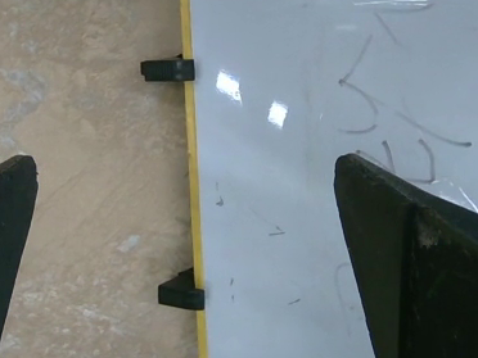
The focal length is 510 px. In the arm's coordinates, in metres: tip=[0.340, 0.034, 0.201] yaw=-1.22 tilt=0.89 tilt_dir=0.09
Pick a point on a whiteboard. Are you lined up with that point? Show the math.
Whiteboard: at (401, 39)
Spot straight below the gripper: (100, 122)
Offset right in the image ≈ 0.153 m
Offset up in the image ≈ 0.049 m
Image right, in the arm's axes = (cos(yaw), sin(yaw)) = (cos(-1.22), sin(-1.22)) = (0.344, -0.939)
Image up, in the arm's axes = (-sin(yaw), cos(yaw)) = (0.939, 0.344)
Move = offset right × image right + offset up × image up = 0.153 × (0.344, -0.939) + 0.049 × (0.939, 0.344) = (0.099, -0.127) m
Target = tip + move = (0.340, 0.034) + (0.099, -0.127) = (0.439, -0.093) m
Length of the move = √(0.099² + (-0.127)²) = 0.161 m
Lined up (within 0.02 m)? 0.161 ≥ 0.02, so no
